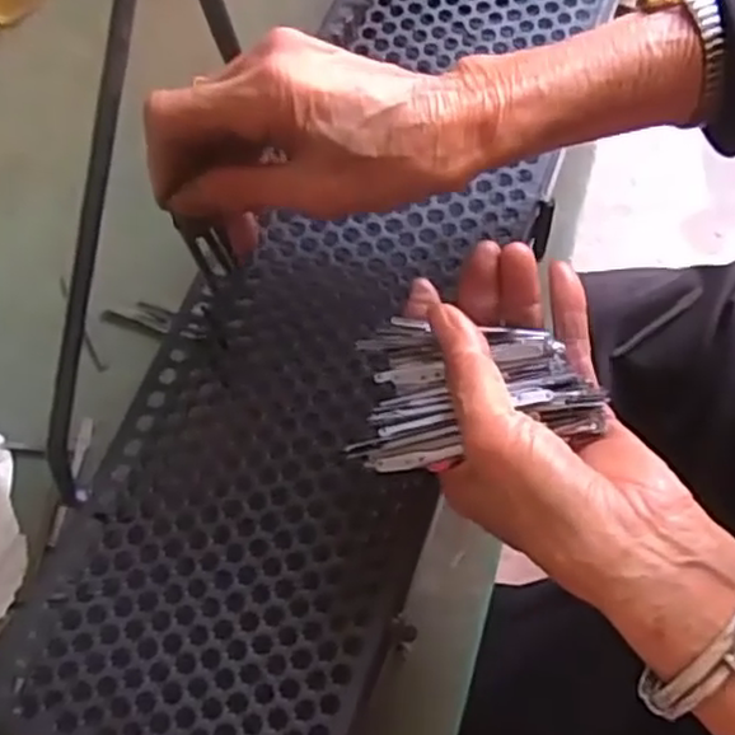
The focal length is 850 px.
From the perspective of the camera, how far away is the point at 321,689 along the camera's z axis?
347 millimetres

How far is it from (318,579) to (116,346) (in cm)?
20.0

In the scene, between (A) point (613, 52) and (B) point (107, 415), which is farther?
(B) point (107, 415)

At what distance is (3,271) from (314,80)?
0.943ft

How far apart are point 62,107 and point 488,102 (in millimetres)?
319

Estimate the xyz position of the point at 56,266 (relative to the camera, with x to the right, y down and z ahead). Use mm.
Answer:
(-180, -60, 518)

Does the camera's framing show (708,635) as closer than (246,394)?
Yes

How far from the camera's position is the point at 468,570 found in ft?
1.40

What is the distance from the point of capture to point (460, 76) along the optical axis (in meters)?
0.34

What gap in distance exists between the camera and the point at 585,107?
342 millimetres

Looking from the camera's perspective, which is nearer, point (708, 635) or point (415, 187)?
point (708, 635)

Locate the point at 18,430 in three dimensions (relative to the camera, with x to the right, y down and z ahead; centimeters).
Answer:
(-18.7, 3.3, 48.1)

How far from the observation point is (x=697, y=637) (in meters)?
0.27

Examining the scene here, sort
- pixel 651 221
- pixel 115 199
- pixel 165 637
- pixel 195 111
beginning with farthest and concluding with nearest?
1. pixel 651 221
2. pixel 115 199
3. pixel 165 637
4. pixel 195 111

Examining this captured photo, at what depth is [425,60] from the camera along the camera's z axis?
1.453 ft

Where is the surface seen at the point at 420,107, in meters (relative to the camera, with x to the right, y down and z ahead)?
(0.021, -0.100, 0.325)

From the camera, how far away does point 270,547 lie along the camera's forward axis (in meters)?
0.37

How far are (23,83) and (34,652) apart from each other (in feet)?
1.21

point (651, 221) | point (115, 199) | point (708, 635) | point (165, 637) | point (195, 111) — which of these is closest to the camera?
point (708, 635)

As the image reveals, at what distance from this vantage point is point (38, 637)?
0.37 m

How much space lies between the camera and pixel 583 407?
1.046 feet

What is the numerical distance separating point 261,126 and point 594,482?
7.01 inches

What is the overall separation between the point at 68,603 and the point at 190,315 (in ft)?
0.45
